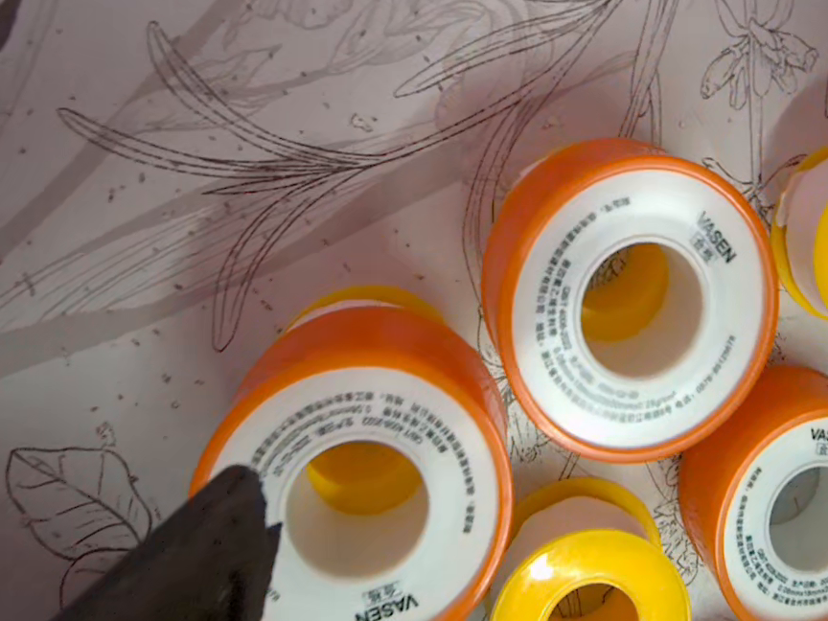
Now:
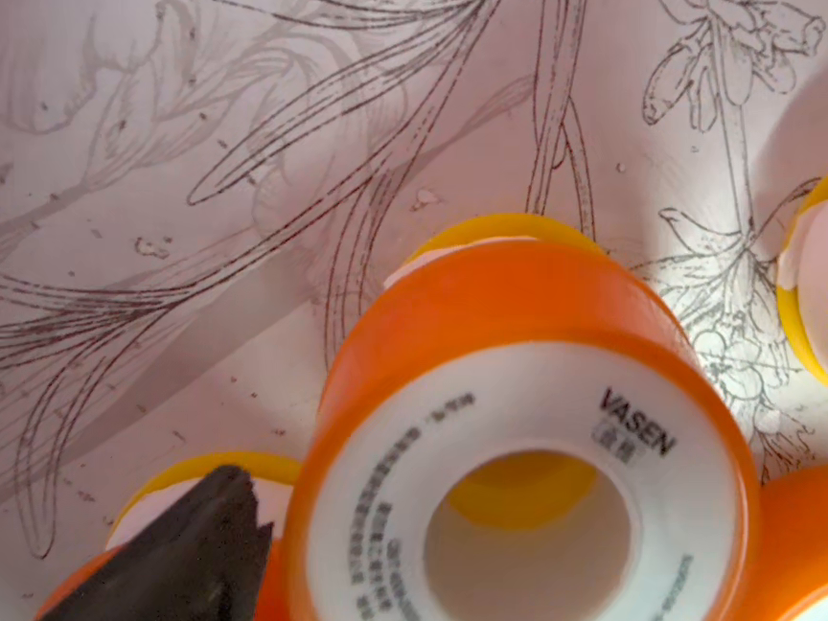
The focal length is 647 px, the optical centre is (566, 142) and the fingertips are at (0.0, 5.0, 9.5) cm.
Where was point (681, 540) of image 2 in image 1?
[729, 325]
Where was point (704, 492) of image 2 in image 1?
[747, 294]
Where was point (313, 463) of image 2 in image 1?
[525, 227]
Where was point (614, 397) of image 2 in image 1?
[706, 218]
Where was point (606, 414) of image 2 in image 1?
[699, 228]
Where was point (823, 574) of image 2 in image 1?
[794, 412]
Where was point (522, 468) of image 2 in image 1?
[629, 282]
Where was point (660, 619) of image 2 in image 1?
[710, 379]
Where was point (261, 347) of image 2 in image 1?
[420, 209]
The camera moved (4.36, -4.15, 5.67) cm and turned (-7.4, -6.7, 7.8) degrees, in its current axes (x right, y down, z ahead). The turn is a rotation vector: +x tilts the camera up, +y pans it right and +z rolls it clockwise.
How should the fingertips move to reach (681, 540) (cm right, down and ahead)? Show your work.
In image 1: (729, 325)
Lens distortion: small
With the camera's turn undone = (729, 325) rotated by (7.4, 6.7, -7.8) degrees = (825, 214)
Disparity in y = 214 − 540 = -326 px
Pixels from centre = 214 − 142 = 72 px
Depth = (focal length × move down − pixels from centre × move ahead) ÷ disparity = (647 × (-4.15) − 72 × 5.67) ÷ (-326) = (-2685.05 − 408.24) ÷ (-326) = -3093.29 ÷ (-326) = 9.5 cm
Right of the camera ≈ 1.7 cm
Down from the camera ≈ 5.5 cm
Offset = (right, down, depth) − fingertips = (1.7, 5.5, 9.5) − (0.0, 5.0, 9.5) = (1.7, 0.5, 0.0) cm
Between the fingers? yes
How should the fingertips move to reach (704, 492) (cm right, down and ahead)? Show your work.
In image 1: (747, 294)
Lens distortion: small
With the camera's turn undone = (747, 294) rotated by (7.4, 6.7, -7.8) degrees = (841, 181)
Disparity in y = 181 − 492 = -311 px
Pixels from centre = 181 − 142 = 39 px
Depth = (focal length × move down − pixels from centre × move ahead) ÷ disparity = (647 × (-4.15) − 39 × 5.67) ÷ (-311) = (-2685.05 − 221.13) ÷ (-311) = -2906.18 ÷ (-311) = 9.3 cm
Right of the camera ≈ 2.0 cm
Down from the camera ≈ 4.7 cm
Offset = (right, down, depth) − fingertips = (2.0, 4.7, 9.3) − (0.0, 5.0, 9.5) = (2.0, -0.3, -0.2) cm
Between the fingers? yes
